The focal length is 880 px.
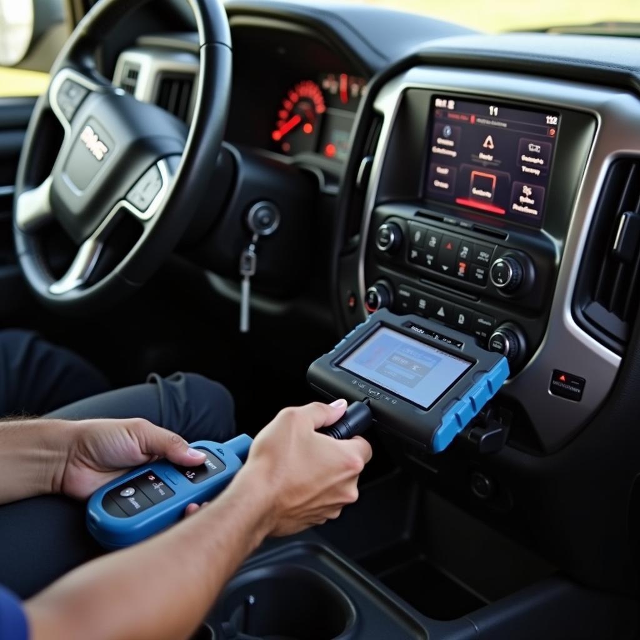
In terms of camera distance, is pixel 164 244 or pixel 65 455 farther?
pixel 164 244

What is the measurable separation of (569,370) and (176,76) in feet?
3.80

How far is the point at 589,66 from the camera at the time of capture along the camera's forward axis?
1104 millimetres

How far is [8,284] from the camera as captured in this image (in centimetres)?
192

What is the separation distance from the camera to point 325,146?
5.91 ft

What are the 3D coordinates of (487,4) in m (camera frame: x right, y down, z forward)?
(0.33, -0.63, 1.75)

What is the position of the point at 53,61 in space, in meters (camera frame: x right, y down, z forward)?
(-0.66, -0.64, 2.19)

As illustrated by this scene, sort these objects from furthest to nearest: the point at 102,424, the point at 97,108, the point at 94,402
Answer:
the point at 97,108, the point at 94,402, the point at 102,424

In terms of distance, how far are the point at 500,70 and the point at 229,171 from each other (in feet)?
1.70

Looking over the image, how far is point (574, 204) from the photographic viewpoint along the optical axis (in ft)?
3.55

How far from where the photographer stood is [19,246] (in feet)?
5.24

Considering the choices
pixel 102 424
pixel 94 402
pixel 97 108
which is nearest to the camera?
pixel 102 424

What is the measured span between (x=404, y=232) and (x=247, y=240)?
369 mm

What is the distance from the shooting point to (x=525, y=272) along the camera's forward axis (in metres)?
1.13

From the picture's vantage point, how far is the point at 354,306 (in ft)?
4.67

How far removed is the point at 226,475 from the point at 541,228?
53 centimetres

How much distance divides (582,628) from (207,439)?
616 mm

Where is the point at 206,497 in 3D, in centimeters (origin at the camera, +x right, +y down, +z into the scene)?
(-12, 19, 94)

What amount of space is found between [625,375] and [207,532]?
21.5 inches

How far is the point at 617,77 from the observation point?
1071 mm

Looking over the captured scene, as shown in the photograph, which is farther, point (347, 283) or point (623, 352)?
point (347, 283)

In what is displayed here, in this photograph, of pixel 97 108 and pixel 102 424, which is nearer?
pixel 102 424

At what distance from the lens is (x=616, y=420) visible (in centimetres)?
106
